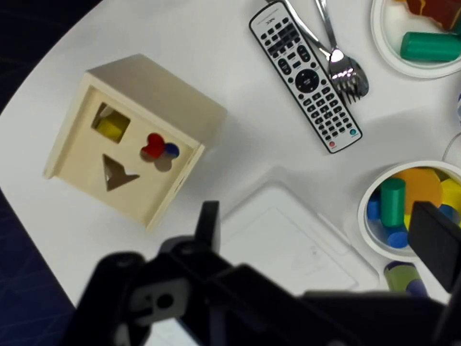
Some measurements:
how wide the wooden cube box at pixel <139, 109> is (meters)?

about 0.140m

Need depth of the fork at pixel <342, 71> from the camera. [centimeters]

about 43.7cm

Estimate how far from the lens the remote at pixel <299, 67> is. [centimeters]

about 43.3cm

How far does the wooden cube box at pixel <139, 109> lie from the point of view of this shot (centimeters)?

about 35.3cm

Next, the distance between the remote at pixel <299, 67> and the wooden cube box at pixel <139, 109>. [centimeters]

about 20.1cm

